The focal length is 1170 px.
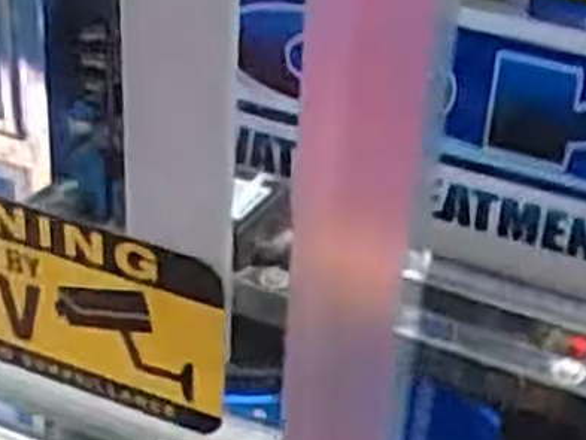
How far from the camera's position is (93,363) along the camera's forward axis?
0.565 metres

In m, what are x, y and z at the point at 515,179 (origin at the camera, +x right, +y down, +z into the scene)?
(0.140, -0.025, 0.735)

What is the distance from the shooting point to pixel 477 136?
0.735 meters

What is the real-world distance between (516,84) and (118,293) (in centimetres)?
29.9

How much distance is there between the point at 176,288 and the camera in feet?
1.714

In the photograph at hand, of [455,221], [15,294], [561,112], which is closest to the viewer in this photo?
[15,294]

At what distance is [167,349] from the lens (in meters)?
0.539

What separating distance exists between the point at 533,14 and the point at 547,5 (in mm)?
12

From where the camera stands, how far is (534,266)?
2.508 ft

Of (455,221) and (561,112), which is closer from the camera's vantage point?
(561,112)

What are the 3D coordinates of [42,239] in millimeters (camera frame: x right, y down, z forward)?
(-115, 9, 540)

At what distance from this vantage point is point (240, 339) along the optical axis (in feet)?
2.417

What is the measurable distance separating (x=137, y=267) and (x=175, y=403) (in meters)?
0.073

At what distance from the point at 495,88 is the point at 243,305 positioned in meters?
0.205

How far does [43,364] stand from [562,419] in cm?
28.9

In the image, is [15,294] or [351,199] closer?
[15,294]

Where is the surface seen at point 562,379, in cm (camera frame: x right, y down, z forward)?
(15.1, 8.9, 65.6)

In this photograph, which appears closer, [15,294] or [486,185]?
[15,294]

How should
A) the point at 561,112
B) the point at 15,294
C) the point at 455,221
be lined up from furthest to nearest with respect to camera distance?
the point at 455,221
the point at 561,112
the point at 15,294

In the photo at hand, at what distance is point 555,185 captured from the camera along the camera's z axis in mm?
729

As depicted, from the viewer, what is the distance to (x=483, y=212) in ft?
2.504

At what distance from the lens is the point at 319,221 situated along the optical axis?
2.656 ft

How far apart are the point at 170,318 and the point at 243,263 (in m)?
0.194
